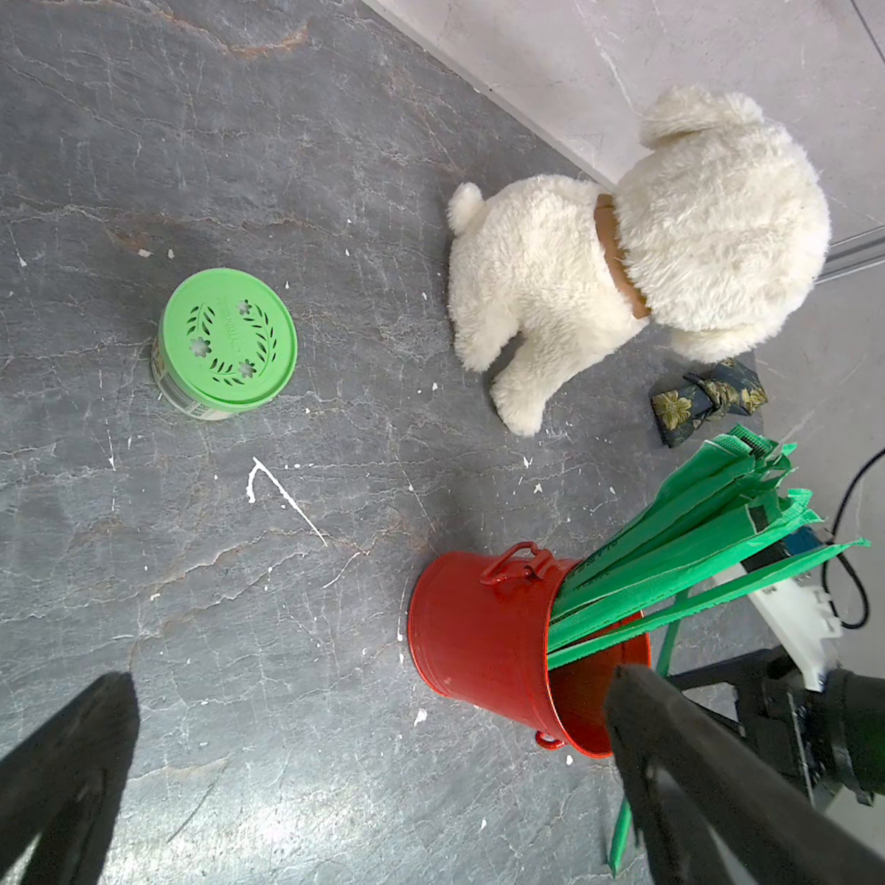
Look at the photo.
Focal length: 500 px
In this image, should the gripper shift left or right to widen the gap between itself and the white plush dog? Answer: Left.
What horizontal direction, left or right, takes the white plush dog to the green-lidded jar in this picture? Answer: Left.
